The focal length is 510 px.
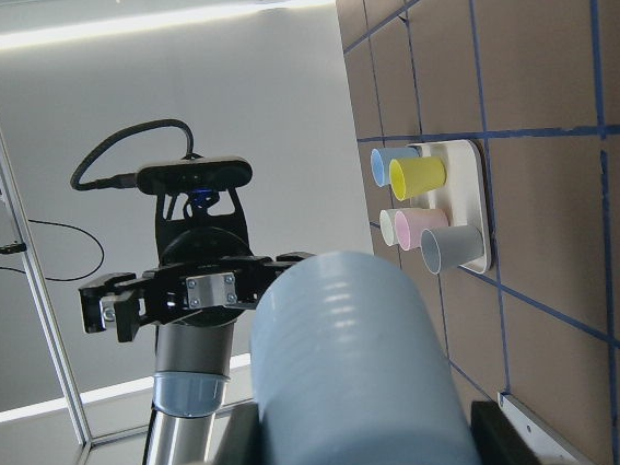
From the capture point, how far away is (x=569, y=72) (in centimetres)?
54.4

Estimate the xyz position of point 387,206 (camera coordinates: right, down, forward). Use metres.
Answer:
(0.201, -0.068, 1.301)

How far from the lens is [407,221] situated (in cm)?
92.2

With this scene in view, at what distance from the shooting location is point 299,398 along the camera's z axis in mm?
137

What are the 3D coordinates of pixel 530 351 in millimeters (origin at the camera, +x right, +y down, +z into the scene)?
(330, 178, 738)

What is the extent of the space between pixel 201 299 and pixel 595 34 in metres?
0.463

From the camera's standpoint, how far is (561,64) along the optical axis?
0.553 meters

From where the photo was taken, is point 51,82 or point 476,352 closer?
point 476,352

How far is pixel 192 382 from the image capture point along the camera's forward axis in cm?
48.5

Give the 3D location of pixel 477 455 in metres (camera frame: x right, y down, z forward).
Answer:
(0.043, 0.057, 0.127)

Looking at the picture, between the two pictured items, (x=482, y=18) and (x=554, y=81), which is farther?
(x=482, y=18)

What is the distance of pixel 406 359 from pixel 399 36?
95.9cm

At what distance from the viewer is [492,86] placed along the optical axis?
2.295 ft

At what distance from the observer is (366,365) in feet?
0.452

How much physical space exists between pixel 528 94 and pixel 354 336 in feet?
1.898

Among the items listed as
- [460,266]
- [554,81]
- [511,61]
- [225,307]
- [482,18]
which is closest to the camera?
[225,307]

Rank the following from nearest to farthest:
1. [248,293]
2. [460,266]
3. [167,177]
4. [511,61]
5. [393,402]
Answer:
[393,402], [248,293], [167,177], [511,61], [460,266]

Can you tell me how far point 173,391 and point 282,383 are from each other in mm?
376

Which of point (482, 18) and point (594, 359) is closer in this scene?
point (594, 359)

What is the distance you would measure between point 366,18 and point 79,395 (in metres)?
1.262

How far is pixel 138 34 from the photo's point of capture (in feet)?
5.830

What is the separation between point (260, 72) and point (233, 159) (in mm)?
1606

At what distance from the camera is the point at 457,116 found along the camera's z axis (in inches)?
32.16
